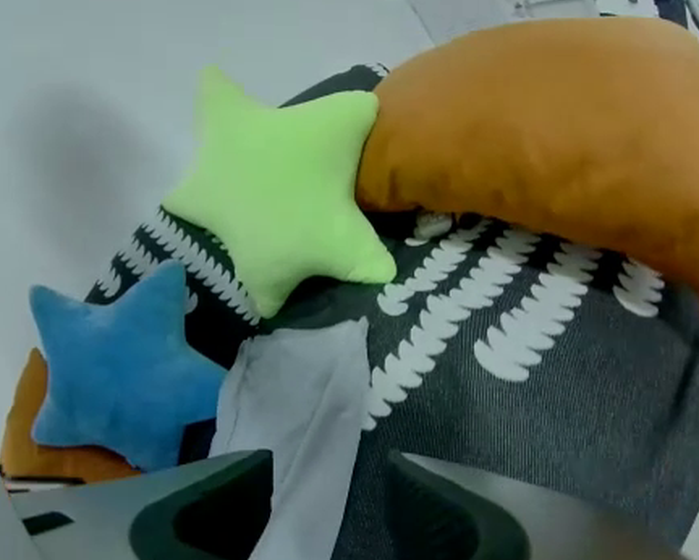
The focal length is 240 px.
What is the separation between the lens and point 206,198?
0.986 ft

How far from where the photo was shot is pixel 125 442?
8.21 inches

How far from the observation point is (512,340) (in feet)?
0.573

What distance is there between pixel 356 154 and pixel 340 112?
0.053 metres

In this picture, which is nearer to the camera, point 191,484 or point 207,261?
point 191,484

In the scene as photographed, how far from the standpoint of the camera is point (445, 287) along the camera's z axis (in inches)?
10.31

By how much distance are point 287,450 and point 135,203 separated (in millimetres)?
508

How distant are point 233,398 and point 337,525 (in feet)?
0.764

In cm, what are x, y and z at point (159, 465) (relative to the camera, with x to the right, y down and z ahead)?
(-29.8, 27.8, 24.3)

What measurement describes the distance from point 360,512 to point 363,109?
40.8 cm

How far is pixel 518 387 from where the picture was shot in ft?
0.481

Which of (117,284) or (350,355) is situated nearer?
(350,355)

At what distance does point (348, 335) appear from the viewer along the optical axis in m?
0.277

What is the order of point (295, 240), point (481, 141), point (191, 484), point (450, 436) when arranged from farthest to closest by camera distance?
1. point (295, 240)
2. point (481, 141)
3. point (450, 436)
4. point (191, 484)

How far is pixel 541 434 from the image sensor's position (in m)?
0.119

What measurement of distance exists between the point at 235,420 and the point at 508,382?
0.321m

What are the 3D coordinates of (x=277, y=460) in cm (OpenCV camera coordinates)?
(-7.3, 18.4, 20.0)

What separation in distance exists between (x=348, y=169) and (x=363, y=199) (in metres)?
0.055

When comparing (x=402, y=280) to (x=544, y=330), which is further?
(x=402, y=280)

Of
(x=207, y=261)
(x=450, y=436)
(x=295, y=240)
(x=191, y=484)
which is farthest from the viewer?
(x=207, y=261)

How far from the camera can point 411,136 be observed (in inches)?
9.37

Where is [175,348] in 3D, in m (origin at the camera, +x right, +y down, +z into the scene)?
(-0.239, 0.086, 0.276)

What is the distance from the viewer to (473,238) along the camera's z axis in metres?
0.295
